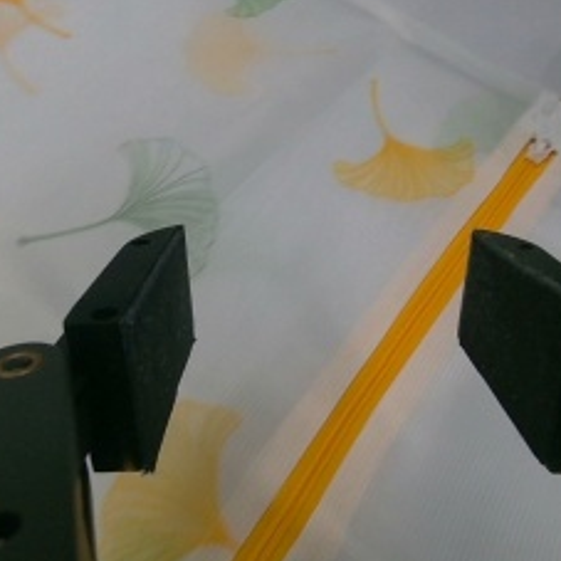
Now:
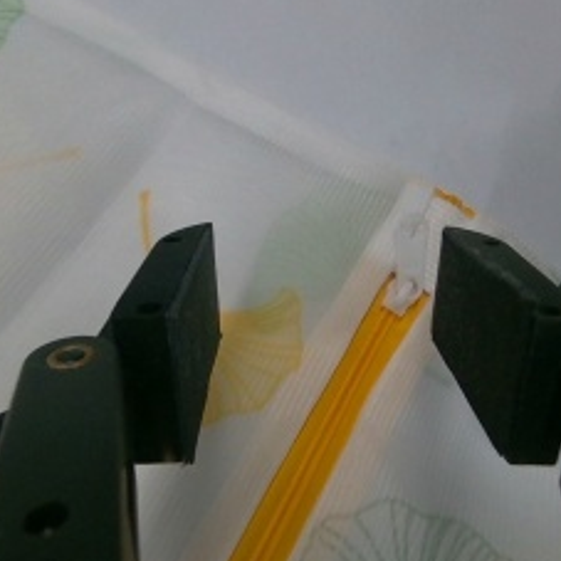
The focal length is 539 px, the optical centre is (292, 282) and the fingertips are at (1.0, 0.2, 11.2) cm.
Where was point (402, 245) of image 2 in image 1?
[540, 121]
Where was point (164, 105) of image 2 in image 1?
[383, 37]
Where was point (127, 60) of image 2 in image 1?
[360, 10]
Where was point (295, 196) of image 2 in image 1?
[465, 96]
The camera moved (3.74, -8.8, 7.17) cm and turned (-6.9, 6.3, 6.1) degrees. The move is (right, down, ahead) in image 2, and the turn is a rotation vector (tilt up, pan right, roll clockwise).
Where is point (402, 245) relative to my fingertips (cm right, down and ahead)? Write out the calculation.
Same point in image 1: (540, 121)
Lens distortion: small
Corrected for the turn = (540, 121) rotated by (6.9, -6.3, -6.1) degrees = (459, 33)
Shift in y = 33 - 245 = -212 px
Pixels from centre = 33 - 282 = -249 px
Depth = (focal length * move down - pixels from centre * move ahead) / shift = (539 * (-8.8) - (-249) * 7.17) / (-212) = (-4743.2 - (-1785.33)) / (-212) = -2957.87 / (-212) = 14.0 cm
Right of the camera = (x - centre x) * depth / focal length = (402 - 292) * 14.0 / 539 = 2.9 cm
Down from the camera = (y - centre y) * depth / focal length = (245 - 282) * 14.0 / 539 = -1.0 cm
From the fingertips = (right, down, depth) - fingertips = (2.9, -1.0, 14.0) - (1.0, 0.2, 11.2) = (1.9, -1.2, 2.8) cm
Between the fingers? no
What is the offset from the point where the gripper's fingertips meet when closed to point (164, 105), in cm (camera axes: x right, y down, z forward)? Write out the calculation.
Same point in image 1: (383, 37)
Lens distortion: small
Corrected for the turn = (383, 37) rotated by (6.9, -6.3, -6.1) degrees = (295, -49)
Shift in y = -49 - 105 = -154 px
Pixels from centre = -49 - 282 = -331 px
Depth = (focal length * move down - pixels from centre * move ahead) / shift = (539 * (-8.8) - (-331) * 7.17) / (-154) = (-4743.2 - (-2373.27)) / (-154) = -2369.93 / (-154) = 15.4 cm
Right of the camera = (x - centre x) * depth / focal length = (164 - 292) * 15.4 / 539 = -3.7 cm
Down from the camera = (y - centre y) * depth / focal length = (105 - 282) * 15.4 / 539 = -5.1 cm
From the fingertips = (right, down, depth) - fingertips = (-3.7, -5.1, 15.4) - (1.0, 0.2, 11.2) = (-4.7, -5.3, 4.2) cm
Between the fingers? no
